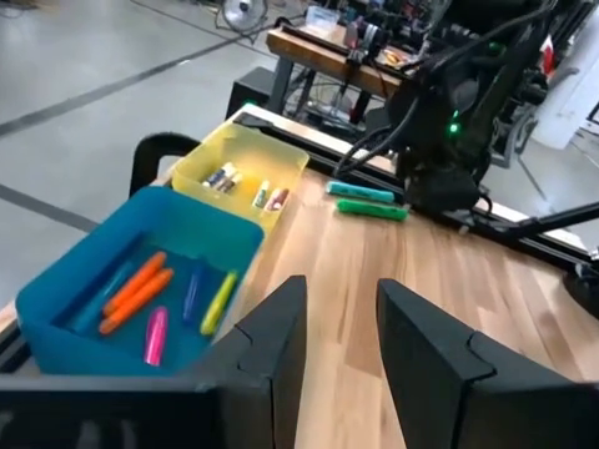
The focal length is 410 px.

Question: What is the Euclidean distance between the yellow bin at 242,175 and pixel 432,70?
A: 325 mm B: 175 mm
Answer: A: 325 mm

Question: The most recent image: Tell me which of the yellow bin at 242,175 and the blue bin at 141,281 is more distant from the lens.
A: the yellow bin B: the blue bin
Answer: A: the yellow bin

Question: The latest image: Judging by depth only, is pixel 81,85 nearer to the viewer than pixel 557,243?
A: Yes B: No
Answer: B: No

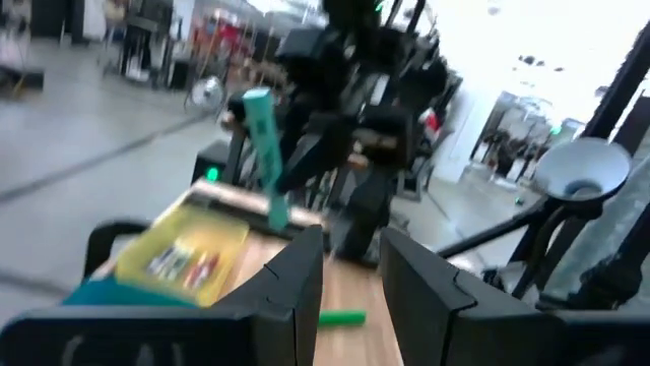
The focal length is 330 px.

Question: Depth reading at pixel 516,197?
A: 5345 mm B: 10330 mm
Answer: A: 5345 mm

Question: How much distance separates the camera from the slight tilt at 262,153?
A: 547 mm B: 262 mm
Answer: B: 262 mm

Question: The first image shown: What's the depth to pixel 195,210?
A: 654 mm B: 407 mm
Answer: B: 407 mm

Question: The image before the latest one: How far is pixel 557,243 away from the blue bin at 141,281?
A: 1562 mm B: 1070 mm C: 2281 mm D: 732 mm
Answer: D: 732 mm

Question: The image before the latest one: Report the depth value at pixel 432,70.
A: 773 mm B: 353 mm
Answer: B: 353 mm

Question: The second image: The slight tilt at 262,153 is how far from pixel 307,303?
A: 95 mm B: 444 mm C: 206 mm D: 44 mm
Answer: C: 206 mm

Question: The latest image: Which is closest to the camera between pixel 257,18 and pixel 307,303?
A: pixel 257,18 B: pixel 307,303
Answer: B: pixel 307,303

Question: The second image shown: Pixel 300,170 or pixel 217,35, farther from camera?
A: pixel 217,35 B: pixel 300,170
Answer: A: pixel 217,35

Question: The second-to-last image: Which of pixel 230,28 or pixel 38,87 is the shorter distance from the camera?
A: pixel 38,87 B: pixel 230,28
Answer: A: pixel 38,87

